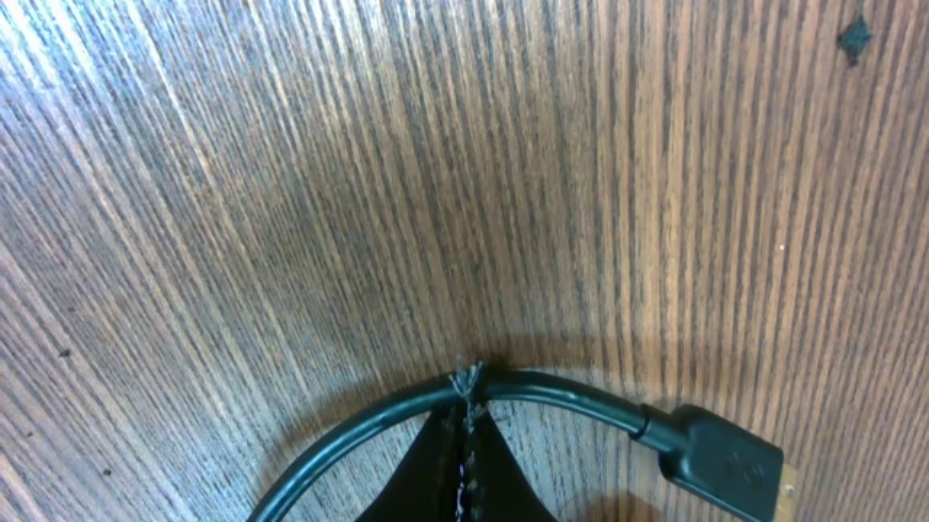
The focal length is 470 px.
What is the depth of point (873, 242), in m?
0.09
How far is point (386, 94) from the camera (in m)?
0.07
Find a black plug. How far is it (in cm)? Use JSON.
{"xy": [717, 461], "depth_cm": 9.7}
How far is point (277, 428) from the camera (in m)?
0.09
